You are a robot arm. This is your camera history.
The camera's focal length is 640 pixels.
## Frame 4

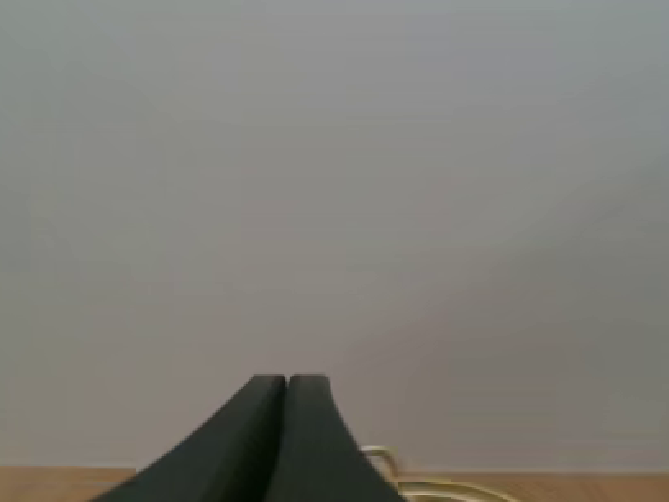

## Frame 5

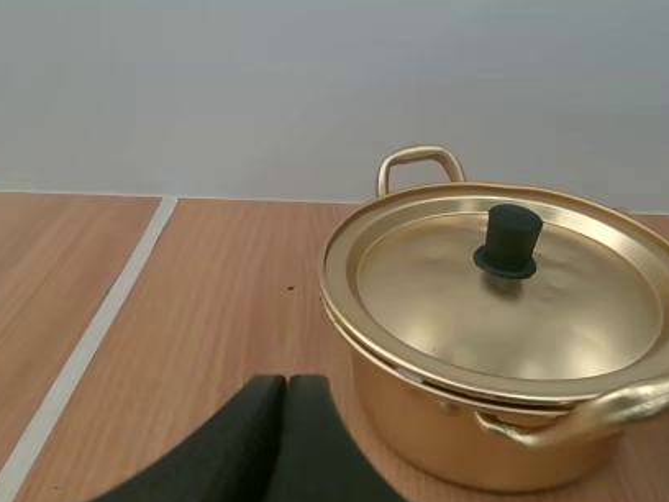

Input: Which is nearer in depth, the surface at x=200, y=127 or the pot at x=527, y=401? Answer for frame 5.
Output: I'd say the pot at x=527, y=401.
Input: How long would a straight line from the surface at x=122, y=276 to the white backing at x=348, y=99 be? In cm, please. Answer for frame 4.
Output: It's about 22.2 centimetres.
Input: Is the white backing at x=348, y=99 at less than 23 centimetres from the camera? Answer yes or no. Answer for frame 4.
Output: no
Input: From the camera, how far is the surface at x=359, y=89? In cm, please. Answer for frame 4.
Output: Its depth is about 45.9 centimetres.
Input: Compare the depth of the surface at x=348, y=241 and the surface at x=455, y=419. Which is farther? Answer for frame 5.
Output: The surface at x=348, y=241 is the farther one.
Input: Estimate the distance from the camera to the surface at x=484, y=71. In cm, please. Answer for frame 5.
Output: It's roughly 43.9 centimetres from the lens.
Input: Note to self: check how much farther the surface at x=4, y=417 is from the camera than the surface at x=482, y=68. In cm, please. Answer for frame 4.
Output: It's 7.9 centimetres farther away.
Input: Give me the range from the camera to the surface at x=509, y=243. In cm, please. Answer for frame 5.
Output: Close to 26.7 centimetres.
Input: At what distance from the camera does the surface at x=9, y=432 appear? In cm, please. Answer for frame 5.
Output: Approximately 30.1 centimetres.
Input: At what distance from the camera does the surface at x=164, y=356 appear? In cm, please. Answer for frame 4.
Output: About 52.1 centimetres.
